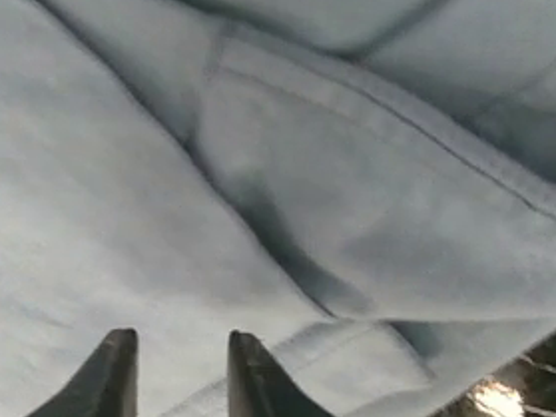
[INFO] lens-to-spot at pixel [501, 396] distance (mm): 196
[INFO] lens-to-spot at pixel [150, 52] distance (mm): 143
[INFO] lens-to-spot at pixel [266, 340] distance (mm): 183
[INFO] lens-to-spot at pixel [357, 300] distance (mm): 168
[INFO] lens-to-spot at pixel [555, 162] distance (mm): 153
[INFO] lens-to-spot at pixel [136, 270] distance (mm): 175
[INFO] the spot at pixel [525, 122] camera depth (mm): 149
